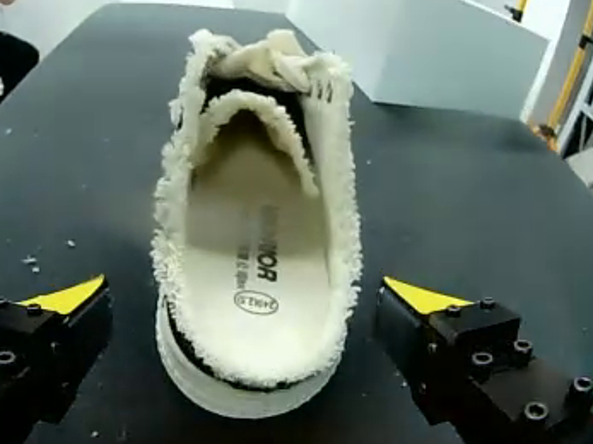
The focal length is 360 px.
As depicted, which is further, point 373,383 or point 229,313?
point 373,383

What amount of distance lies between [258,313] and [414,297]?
0.062 metres

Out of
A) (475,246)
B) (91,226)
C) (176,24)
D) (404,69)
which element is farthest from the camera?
(176,24)

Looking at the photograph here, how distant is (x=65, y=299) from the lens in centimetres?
8.1

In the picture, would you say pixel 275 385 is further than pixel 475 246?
No

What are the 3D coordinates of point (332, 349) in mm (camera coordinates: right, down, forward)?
(13, 42, 114)

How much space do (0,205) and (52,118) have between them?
0.348 ft

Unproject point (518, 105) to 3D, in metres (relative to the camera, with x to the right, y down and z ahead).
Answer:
(0.348, -0.158, 0.457)

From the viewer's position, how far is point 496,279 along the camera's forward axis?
0.218 meters

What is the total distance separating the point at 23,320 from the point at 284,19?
675 millimetres

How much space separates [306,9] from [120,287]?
0.542 meters

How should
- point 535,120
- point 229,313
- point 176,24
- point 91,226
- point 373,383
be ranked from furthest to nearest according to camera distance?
point 535,120 > point 176,24 > point 91,226 > point 373,383 > point 229,313

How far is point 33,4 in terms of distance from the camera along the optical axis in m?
1.020

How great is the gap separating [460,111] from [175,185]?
42.3 cm

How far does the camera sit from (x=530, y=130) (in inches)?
18.35

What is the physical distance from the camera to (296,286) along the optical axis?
0.150m

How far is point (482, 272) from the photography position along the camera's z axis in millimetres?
221

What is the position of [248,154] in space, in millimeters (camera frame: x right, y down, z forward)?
(-25, -35, 185)

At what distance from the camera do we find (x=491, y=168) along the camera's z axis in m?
0.336

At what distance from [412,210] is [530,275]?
0.108 m

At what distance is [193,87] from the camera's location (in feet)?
0.410

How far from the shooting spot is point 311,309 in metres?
0.139
